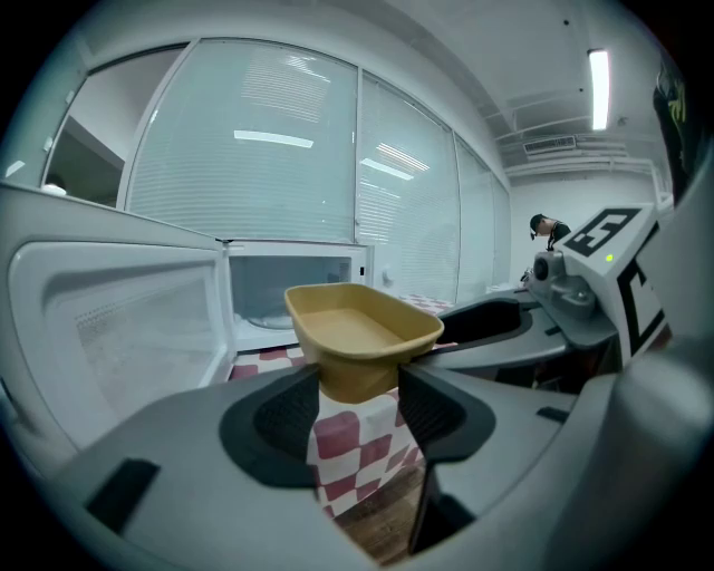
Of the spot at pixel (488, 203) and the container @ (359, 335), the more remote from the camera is the spot at pixel (488, 203).
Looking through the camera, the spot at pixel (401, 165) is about 93 centimetres away.
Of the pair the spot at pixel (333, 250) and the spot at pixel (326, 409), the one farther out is the spot at pixel (333, 250).
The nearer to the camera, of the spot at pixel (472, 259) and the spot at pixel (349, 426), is the spot at pixel (349, 426).
